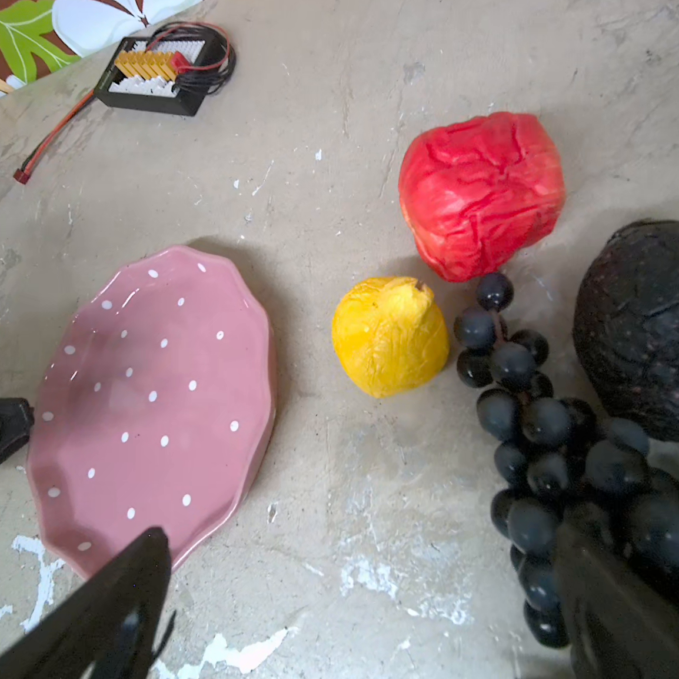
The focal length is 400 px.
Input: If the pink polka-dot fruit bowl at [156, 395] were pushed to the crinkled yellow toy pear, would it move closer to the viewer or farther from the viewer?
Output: closer
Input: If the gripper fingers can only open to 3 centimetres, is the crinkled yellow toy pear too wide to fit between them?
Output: Yep.
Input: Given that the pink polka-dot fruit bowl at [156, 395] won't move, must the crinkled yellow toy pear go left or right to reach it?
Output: left
